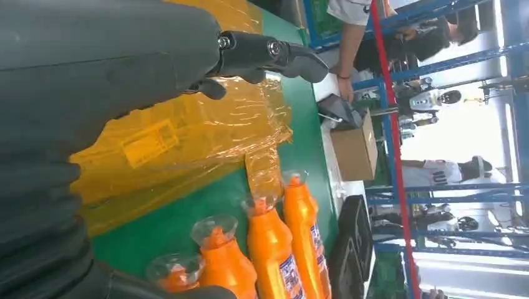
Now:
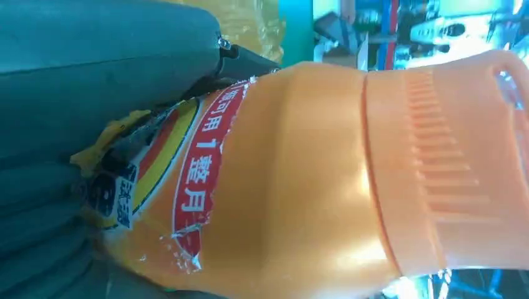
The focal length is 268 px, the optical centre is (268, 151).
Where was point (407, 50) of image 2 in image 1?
[410, 119]
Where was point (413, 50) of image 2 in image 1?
[416, 119]
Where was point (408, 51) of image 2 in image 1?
[412, 120]
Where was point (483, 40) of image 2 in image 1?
[482, 103]
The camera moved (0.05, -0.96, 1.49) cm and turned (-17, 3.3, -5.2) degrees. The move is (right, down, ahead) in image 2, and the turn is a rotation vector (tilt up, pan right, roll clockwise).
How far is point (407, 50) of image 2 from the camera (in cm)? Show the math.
Match in image 1: (410, 119)
Lens distortion: small
Corrected for the turn = (410, 119) rotated by (17, -3.3, 5.2) degrees = (407, 49)
Disparity in y = 49 − 50 = -1 px, too small to triangulate
Depth ≈ 333.9 cm
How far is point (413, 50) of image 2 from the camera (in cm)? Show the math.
Match in image 1: (416, 119)
Lens distortion: small
Corrected for the turn = (416, 119) rotated by (17, -3.3, 5.2) degrees = (413, 49)
Disparity in y = 49 − 50 = -1 px, too small to triangulate
Depth ≈ 331.5 cm
